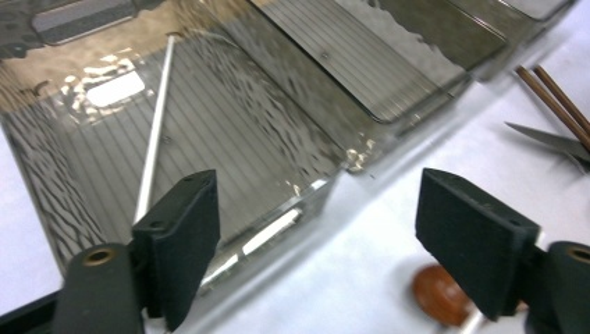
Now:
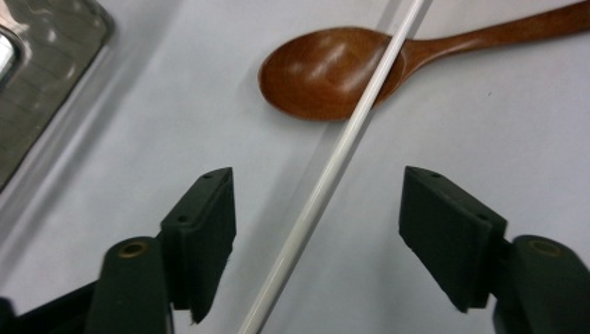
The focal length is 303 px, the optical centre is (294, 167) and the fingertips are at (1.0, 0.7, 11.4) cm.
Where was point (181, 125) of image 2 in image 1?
[344, 285]
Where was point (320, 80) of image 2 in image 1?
[449, 299]
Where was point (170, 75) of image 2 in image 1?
[346, 250]
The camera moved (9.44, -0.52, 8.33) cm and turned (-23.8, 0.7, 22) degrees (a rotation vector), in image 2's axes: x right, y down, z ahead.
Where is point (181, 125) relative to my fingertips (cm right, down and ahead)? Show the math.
Same point in image 1: (344, 285)
Lens distortion: small
Corrected for the turn = (344, 285) rotated by (23.8, -0.7, -22) degrees = (353, 132)
Disparity in x = 353 − 181 = 172 px
Pixels from centre = 353 − 294 = 59 px
Depth = (focal length × move right − pixels from centre × move ahead) ÷ disparity = (303 × 9.44 − 59 × 8.33) ÷ 172 = (2860.32 − 491.47) ÷ 172 = 2368.85 ÷ 172 = 13.8 cm
Right of the camera = (x − centre x) × depth ÷ focal length = (181 − 294) × 13.8 ÷ 303 = -5.1 cm
Down from the camera = (y − centre y) × depth ÷ focal length = (125 − 167) × 13.8 ÷ 303 = -1.9 cm
From the fingertips = (right, down, depth) − fingertips = (-5.1, -1.9, 13.8) − (1.0, 0.7, 11.4) = (-6.1, -2.6, 2.4) cm
Between the fingers? no
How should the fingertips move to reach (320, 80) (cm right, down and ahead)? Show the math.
Same point in image 1: (449, 299)
Lens distortion: small
Corrected for the turn = (449, 299) rotated by (23.8, -0.7, -22) degrees = (450, 106)
Disparity in x = 450 − 320 = 130 px
Pixels from centre = 450 − 294 = 156 px
Depth = (focal length × move right − pixels from centre × move ahead) ÷ disparity = (303 × 9.44 − 156 × 8.33) ÷ 130 = (2860.32 − 1299.48) ÷ 130 = 1560.84 ÷ 130 = 12.0 cm
Right of the camera = (x − centre x) × depth ÷ focal length = (320 − 294) × 12.0 ÷ 303 = 1.0 cm
Down from the camera = (y − centre y) × depth ÷ focal length = (80 − 167) × 12.0 ÷ 303 = -3.4 cm
From the fingertips = (right, down, depth) − fingertips = (1.0, -3.4, 12.0) − (1.0, 0.7, 11.4) = (0.0, -4.1, 0.6) cm
Between the fingers? no
